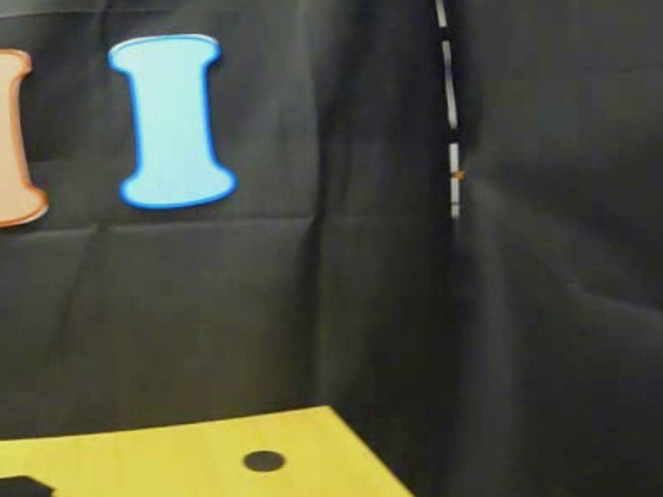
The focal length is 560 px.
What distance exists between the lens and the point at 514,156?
938mm

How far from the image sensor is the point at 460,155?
1053 millimetres

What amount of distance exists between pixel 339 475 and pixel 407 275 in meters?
0.449

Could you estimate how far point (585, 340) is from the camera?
812mm

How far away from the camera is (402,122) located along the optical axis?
93.7 cm

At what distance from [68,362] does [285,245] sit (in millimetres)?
376

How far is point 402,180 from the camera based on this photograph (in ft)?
3.083

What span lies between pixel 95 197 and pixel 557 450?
84.9cm

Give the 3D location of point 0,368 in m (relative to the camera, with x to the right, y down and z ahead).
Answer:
(-0.468, 0.183, 0.682)

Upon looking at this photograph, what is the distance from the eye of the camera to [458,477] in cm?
103.6

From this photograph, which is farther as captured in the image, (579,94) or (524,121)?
(524,121)

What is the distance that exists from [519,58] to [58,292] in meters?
0.866

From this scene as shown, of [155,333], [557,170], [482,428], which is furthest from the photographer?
[482,428]

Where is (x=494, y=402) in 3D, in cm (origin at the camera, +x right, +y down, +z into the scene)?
(31.2, 29.7, 97.1)

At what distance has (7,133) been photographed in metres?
0.686

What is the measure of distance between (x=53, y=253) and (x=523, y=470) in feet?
2.872

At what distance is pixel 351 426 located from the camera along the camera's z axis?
0.909 m

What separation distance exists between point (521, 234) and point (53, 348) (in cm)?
77.8

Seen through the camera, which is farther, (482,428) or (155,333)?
(482,428)

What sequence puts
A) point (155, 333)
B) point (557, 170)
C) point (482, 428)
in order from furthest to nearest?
point (482, 428) > point (557, 170) > point (155, 333)

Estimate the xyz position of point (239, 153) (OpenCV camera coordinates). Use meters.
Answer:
(-0.128, -0.163, 0.821)

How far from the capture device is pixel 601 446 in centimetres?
76.0
